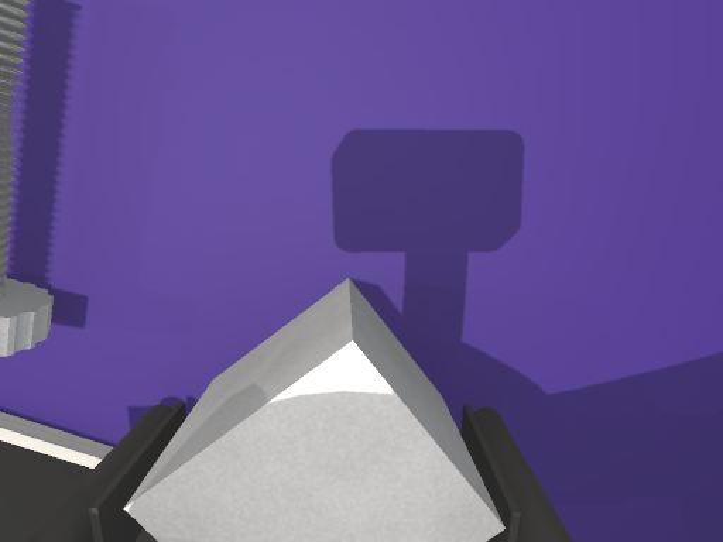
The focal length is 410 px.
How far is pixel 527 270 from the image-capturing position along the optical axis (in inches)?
4.15

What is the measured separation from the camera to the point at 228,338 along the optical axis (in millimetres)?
106

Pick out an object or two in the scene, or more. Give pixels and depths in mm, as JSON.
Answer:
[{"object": "block", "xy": [319, 445], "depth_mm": 63}]

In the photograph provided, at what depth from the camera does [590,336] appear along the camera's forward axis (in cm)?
11.0

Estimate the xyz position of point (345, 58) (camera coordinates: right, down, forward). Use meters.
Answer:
(-0.004, -0.049, 0.094)

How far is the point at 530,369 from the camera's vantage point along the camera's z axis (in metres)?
0.111

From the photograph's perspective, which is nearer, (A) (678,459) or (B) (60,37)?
(B) (60,37)

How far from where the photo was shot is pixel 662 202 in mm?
104

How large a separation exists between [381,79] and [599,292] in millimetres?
78

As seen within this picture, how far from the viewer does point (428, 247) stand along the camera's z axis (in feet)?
0.339

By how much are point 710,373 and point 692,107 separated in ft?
0.236

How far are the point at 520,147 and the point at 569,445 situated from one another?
84 mm

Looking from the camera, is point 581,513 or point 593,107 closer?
point 593,107

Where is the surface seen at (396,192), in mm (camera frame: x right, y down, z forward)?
(9, -19, 100)

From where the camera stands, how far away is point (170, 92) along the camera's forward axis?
0.307ft

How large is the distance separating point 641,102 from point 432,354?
0.265ft

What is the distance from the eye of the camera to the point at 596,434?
11.6cm
